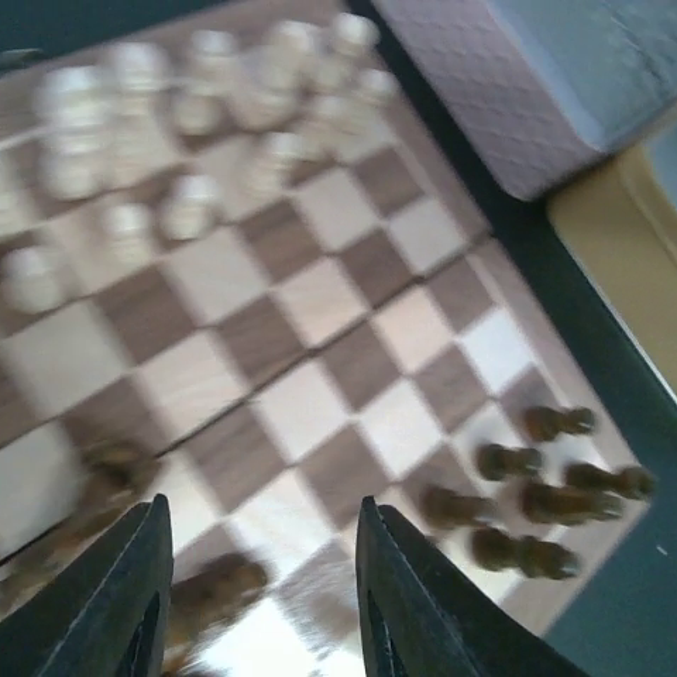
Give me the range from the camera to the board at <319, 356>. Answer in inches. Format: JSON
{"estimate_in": 8.3}
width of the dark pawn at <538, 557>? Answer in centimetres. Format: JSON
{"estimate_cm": 1.2}
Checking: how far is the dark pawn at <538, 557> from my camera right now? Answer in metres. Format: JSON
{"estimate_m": 0.185}
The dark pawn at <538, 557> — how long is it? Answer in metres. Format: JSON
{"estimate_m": 0.042}
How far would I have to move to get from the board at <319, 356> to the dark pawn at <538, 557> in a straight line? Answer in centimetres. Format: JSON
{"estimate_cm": 10.1}
